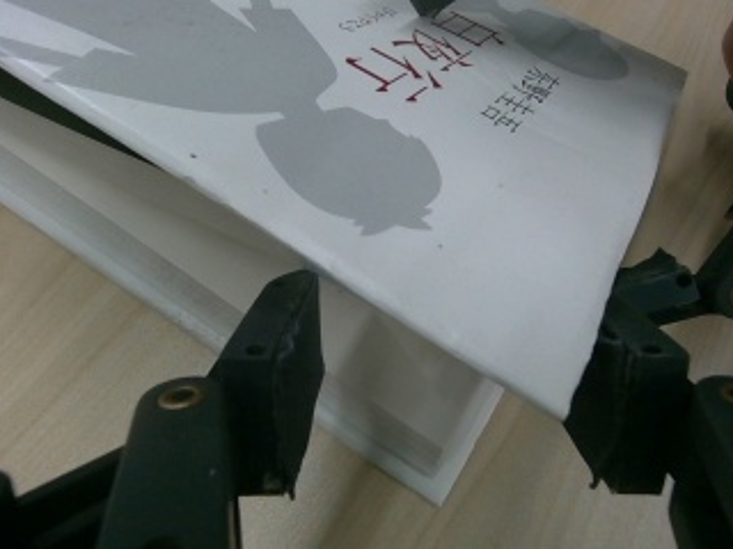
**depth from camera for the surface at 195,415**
6.3 cm

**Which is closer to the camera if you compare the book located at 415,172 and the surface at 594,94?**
The book located at 415,172

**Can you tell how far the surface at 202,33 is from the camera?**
9.3 cm

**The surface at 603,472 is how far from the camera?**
6.9 cm

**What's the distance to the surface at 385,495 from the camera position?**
13.4 cm

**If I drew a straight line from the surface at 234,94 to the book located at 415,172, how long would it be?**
3.3 cm

